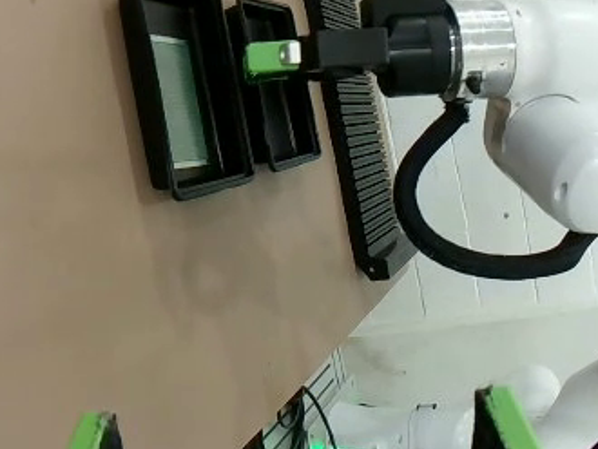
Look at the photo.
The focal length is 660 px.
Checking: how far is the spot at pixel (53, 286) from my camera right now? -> 40.4 cm.
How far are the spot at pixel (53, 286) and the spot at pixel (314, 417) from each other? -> 71.5 cm.
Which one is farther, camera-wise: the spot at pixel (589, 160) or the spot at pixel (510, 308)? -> The spot at pixel (510, 308).
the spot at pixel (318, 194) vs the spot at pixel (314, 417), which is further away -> The spot at pixel (314, 417).
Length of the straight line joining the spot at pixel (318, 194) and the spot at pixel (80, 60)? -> 42.7 cm.
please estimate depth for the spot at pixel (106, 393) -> 43.3 cm.
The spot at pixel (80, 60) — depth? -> 45.1 cm.
